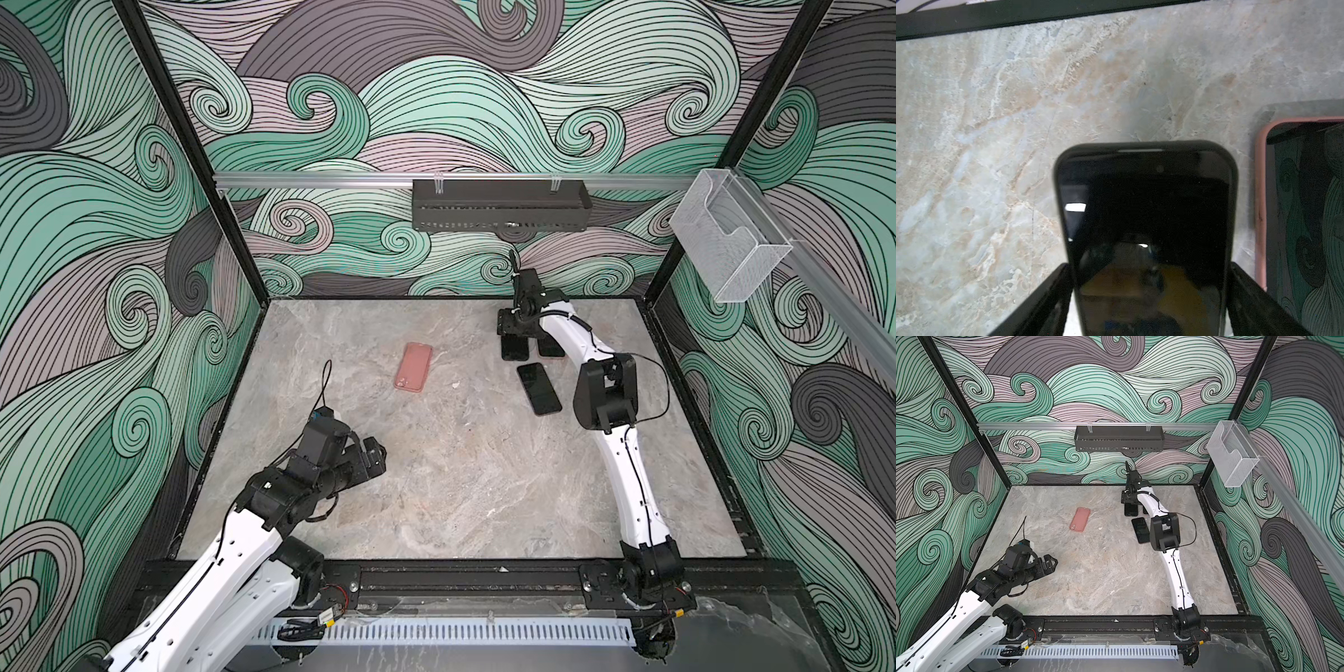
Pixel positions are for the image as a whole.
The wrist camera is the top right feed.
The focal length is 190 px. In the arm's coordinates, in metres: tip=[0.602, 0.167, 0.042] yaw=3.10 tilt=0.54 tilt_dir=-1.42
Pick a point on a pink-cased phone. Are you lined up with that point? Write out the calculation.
Pink-cased phone: pixel (1336, 217)
Spot straight below the gripper: (1149, 250)
Gap right in the picture ≈ 0.103 m
Gap up in the picture ≈ 0.024 m
Picture right, in the arm's axes = (cos(yaw), sin(yaw)) = (cos(3.10), sin(3.10)) = (-0.999, 0.042)
Picture up, in the arm's axes = (-sin(yaw), cos(yaw)) = (-0.042, -0.999)
Move = gap right * picture right + gap up * picture up = 0.103 * (-0.999, 0.042) + 0.024 * (-0.042, -0.999) = (-0.104, -0.020) m
New position = tip + move = (0.602, 0.167) + (-0.104, -0.020) = (0.498, 0.147) m
Distance to move = sqrt((-0.104)^2 + (-0.020)^2) = 0.106 m
Lined up (within 0.02 m)? 0.106 >= 0.02, so no
